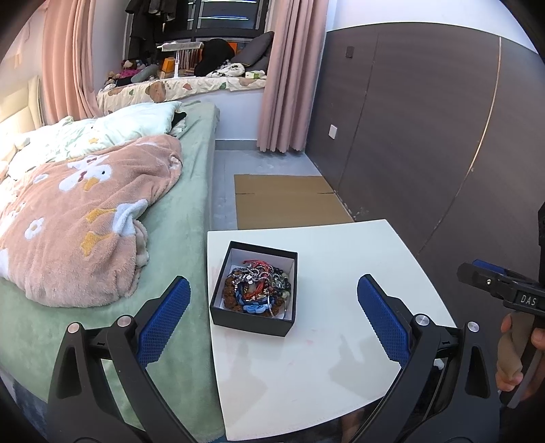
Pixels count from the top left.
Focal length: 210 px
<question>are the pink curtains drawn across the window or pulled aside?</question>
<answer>They're pulled aside, leaving the window uncovered.</answer>
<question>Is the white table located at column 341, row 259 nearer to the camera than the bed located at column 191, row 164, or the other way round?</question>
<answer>The white table is in front.</answer>
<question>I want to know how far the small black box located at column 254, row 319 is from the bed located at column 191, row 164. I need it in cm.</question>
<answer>Close to 53.8 centimetres.</answer>
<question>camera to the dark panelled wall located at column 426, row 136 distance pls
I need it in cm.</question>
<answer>64.9 centimetres from the camera.</answer>
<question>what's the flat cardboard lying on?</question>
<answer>the floor</answer>
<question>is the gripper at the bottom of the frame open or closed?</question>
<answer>open</answer>
